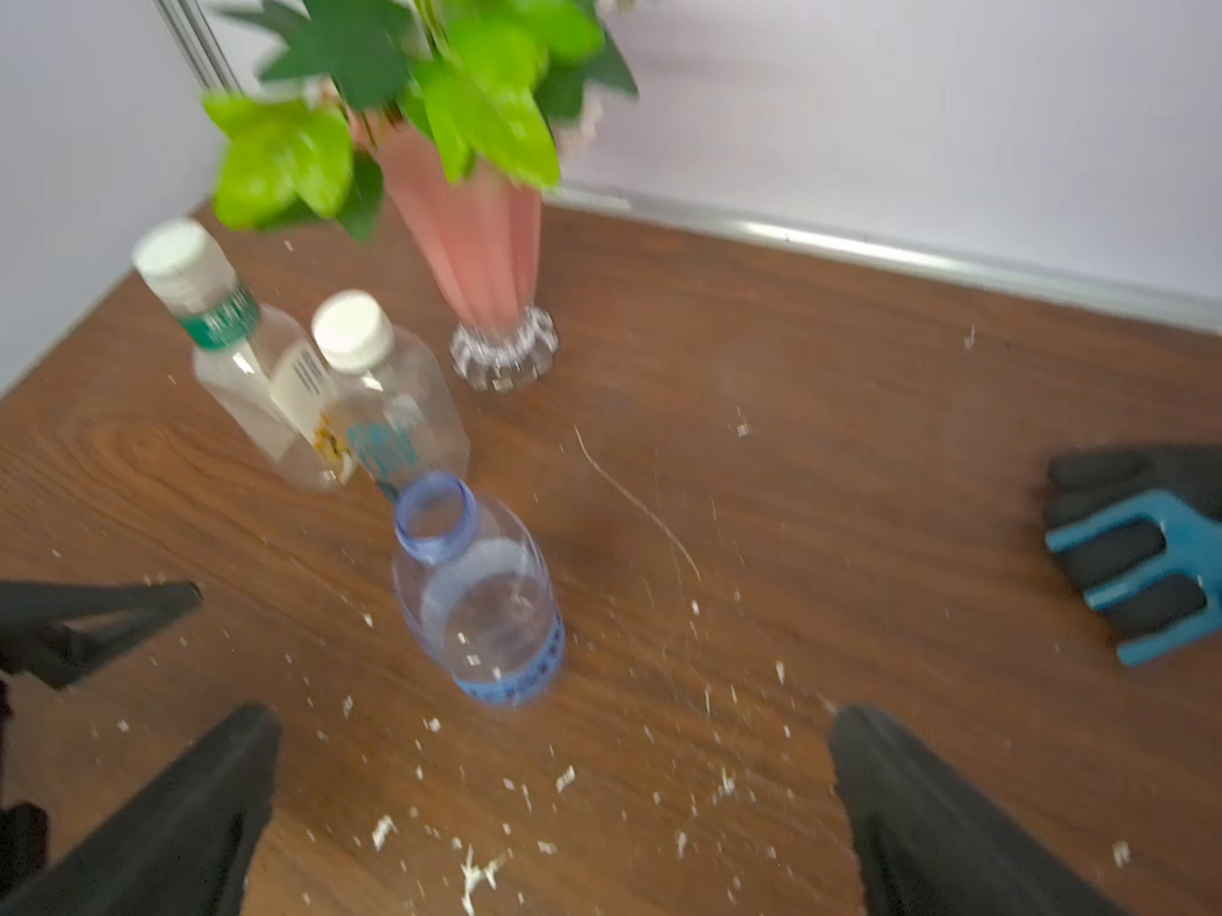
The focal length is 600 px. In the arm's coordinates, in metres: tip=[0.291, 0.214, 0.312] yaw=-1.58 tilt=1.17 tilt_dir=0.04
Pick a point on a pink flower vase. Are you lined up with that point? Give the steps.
Pink flower vase: pixel (473, 223)
Spot straight below the gripper: (594, 880)
Error right in the image ≈ -0.050 m
Error up in the image ≈ 0.287 m
Image right, in the arm's axes = (cos(yaw), sin(yaw)) = (cos(-1.58), sin(-1.58)) = (-0.009, -1.000)
Image up, in the arm's axes = (-sin(yaw), cos(yaw)) = (1.000, -0.009)
Move = error right × image right + error up × image up = -0.050 × (-0.009, -1.000) + 0.287 × (1.000, -0.009) = (0.287, 0.047) m
Target = tip + move = (0.291, 0.214) + (0.287, 0.047) = (0.578, 0.261) m
Length of the move = √(0.287² + 0.047²) = 0.291 m
Lined up (within 0.02 m)? 0.291 ≥ 0.02, so no
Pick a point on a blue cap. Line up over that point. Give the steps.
Blue cap: pixel (437, 549)
Spot straight below the gripper: (594, 880)
Error right in the image ≈ -0.049 m
Error up in the image ≈ 0.084 m
Image right, in the arm's axes = (cos(yaw), sin(yaw)) = (cos(-1.58), sin(-1.58)) = (-0.009, -1.000)
Image up, in the arm's axes = (-sin(yaw), cos(yaw)) = (1.000, -0.009)
Move = error right × image right + error up × image up = -0.049 × (-0.009, -1.000) + 0.084 × (1.000, -0.009) = (0.084, 0.048) m
Target = tip + move = (0.291, 0.214) + (0.084, 0.048) = (0.375, 0.262) m
Length of the move = √(0.084² + 0.048²) = 0.097 m
Lined up before moving (within 0.02 m)? 0.097 ≥ 0.02, so no
